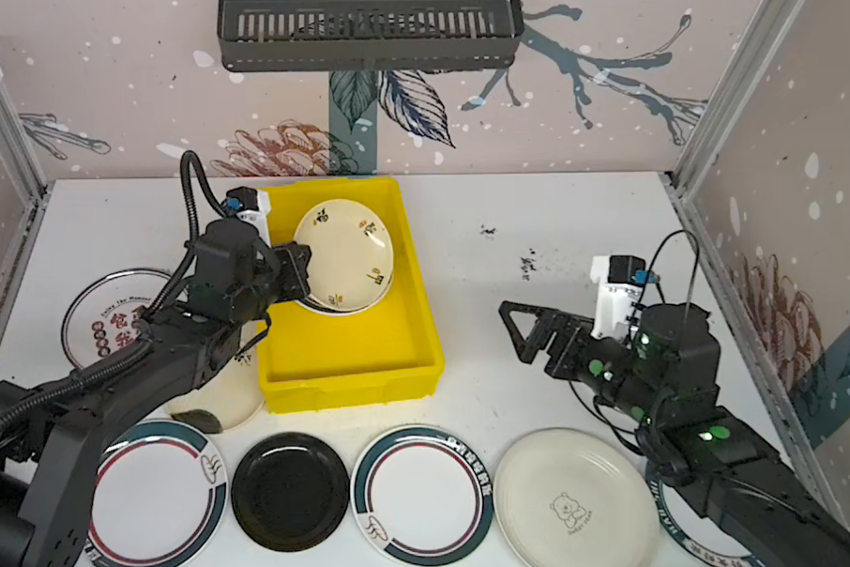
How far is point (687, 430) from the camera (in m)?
0.605
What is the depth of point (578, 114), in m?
1.205
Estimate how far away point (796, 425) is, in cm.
98.7
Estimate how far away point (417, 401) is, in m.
0.958
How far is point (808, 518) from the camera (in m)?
0.514
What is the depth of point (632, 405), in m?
0.665
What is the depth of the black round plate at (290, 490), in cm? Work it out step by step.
Real span ≈ 15.0 cm
Edges: (255, 443), (324, 538)
Span in the image = √((324 - 255)² + (538 - 443)²) = 117 px
Focal length ≈ 680 px
Depth = focal length · real span / span in the image = 680 · 15.0 / 117 = 87.2 cm
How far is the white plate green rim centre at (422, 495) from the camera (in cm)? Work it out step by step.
Real span ≈ 18.1 cm
Edges: (390, 559), (453, 431)
Span in the image = √((453 - 390)² + (559 - 431)²) = 143 px
Depth = focal length · real span / span in the image = 680 · 18.1 / 143 = 86.1 cm
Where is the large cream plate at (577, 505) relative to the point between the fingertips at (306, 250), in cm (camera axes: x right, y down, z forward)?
34.4, 32.2, -5.1
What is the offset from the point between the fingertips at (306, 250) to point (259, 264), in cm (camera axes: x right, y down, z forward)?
-5.3, 1.5, -10.4
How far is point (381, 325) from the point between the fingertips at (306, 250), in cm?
20.2
